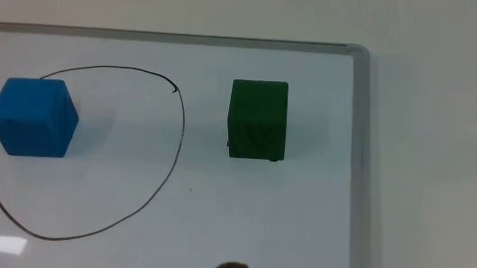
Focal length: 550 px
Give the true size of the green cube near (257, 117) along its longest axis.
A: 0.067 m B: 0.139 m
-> A: 0.067 m
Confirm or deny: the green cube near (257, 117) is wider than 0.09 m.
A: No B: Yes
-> A: No
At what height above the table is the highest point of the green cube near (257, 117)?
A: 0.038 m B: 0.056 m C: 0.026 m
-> B: 0.056 m
